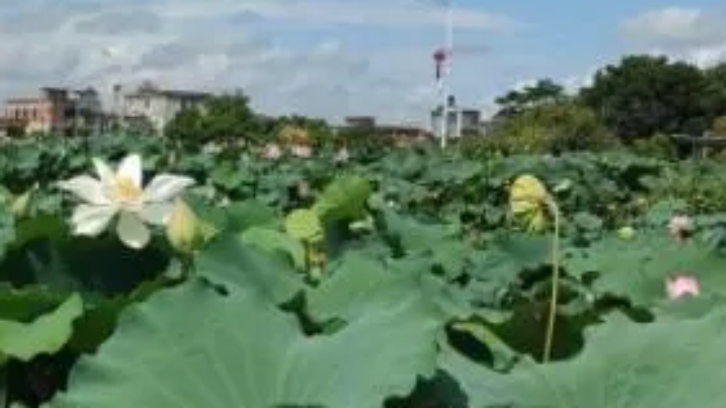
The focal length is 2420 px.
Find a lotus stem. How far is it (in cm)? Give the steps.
Position in the image: (554, 282)
Edge pixels: (546, 362), (556, 207)
Apparent size = √((556 - 546)² + (362 - 207)²) = 155 px
Real size ≈ 24.0 cm
Distance = focal length · real size / apparent size = 2420 · 24.0 / 155 = 374.7 cm
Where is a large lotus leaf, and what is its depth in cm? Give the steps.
Position in the image: (236, 367)
Edge pixels: (60, 398), (435, 339)
Apparent size = √((435 - 60)² + (398 - 339)²) = 380 px
Real size ≈ 55.6 cm
Distance = focal length · real size / apparent size = 2420 · 55.6 / 380 = 354.1 cm
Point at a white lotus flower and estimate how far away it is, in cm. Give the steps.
Position in the image: (122, 200)
Edge pixels: (76, 207), (192, 182)
Apparent size = √((192 - 76)² + (207 - 182)²) = 119 px
Real size ≈ 18.5 cm
Distance = focal length · real size / apparent size = 2420 · 18.5 / 119 = 376.2 cm
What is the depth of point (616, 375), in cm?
359.8
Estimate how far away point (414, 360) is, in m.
3.523
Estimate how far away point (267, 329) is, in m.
3.556
